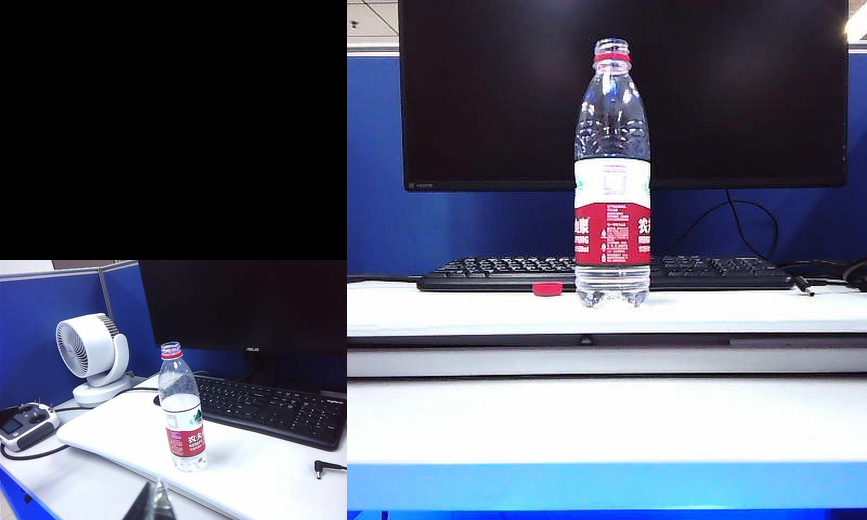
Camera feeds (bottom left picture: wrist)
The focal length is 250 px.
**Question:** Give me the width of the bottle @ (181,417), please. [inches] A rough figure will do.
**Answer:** About 2 inches, judging by the image.

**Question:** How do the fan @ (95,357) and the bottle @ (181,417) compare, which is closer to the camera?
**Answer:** It's the bottle.

